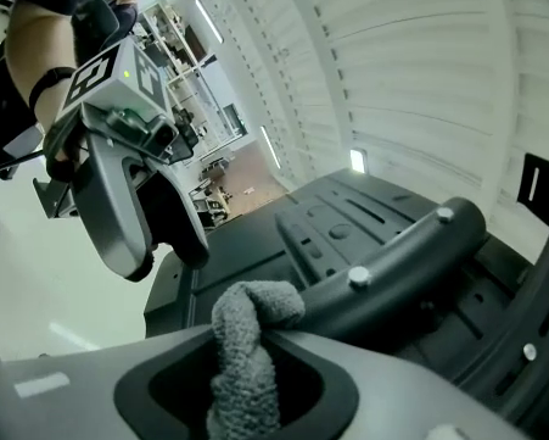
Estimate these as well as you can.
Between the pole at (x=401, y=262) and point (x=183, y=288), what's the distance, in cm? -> 40 cm
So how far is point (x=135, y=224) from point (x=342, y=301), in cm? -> 13 cm
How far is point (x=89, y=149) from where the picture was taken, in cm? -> 7 cm
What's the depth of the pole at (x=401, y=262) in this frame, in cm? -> 12 cm
